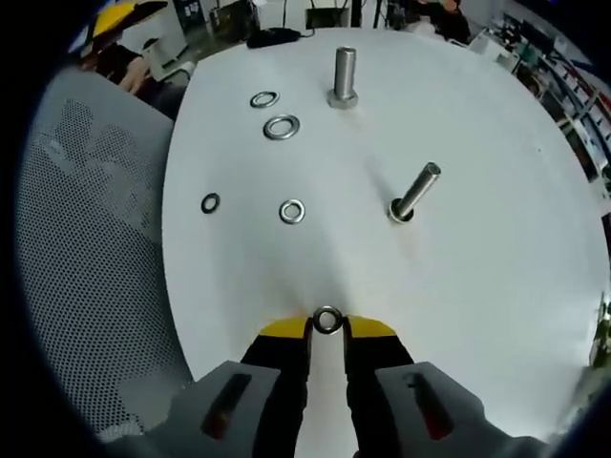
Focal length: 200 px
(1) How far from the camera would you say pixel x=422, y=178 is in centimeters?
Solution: 9.8
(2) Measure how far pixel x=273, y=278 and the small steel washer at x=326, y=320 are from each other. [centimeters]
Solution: 4.6
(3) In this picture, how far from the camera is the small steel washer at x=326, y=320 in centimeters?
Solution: 12.3
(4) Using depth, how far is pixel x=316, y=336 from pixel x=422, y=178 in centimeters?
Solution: 11.8
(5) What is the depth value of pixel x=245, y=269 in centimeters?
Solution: 13.7
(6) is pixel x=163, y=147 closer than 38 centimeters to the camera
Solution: yep
